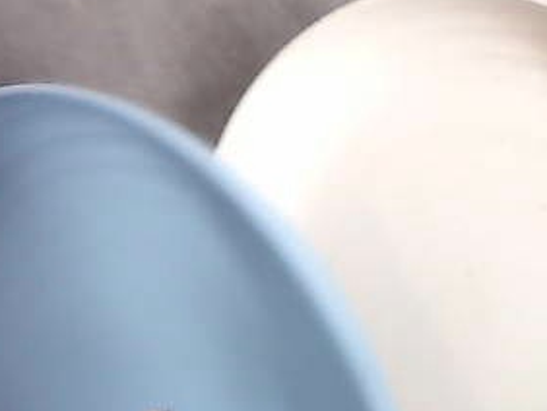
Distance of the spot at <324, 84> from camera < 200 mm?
No
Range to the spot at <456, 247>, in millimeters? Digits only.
272
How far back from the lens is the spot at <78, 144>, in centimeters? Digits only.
21.4
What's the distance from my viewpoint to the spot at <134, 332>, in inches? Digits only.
8.8
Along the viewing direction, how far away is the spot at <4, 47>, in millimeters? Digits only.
381
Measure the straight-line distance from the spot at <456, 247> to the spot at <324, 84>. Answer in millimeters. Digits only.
67
